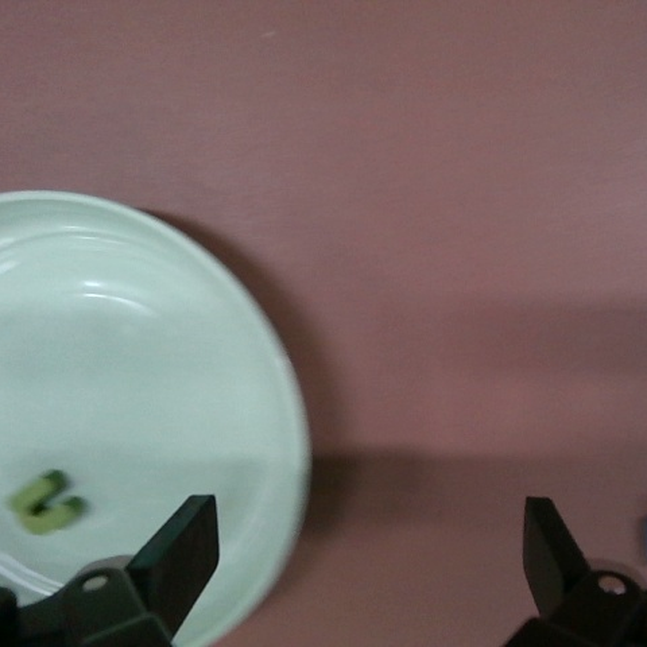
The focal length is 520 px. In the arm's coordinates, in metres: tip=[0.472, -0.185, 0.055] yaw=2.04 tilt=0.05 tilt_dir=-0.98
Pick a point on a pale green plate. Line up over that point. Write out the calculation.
Pale green plate: at (127, 370)
Going straight down, the gripper lands at: (386, 458)
Offset right in the picture ≈ -0.111 m
Offset up in the picture ≈ 0.040 m
Picture right, in the arm's axes = (cos(yaw), sin(yaw)) = (cos(2.04), sin(2.04)) = (-0.452, 0.892)
Picture up, in the arm's axes = (-sin(yaw), cos(yaw)) = (-0.892, -0.452)
Move = offset right × picture right + offset up × picture up = -0.111 × (-0.452, 0.892) + 0.040 × (-0.892, -0.452) = (0.014, -0.117) m
Target = tip + move = (0.472, -0.185) + (0.014, -0.117) = (0.486, -0.302) m
Length of the move = √(0.014² + (-0.117)²) = 0.118 m
Already lined up (within 0.02 m)? 0.118 ≥ 0.02, so no
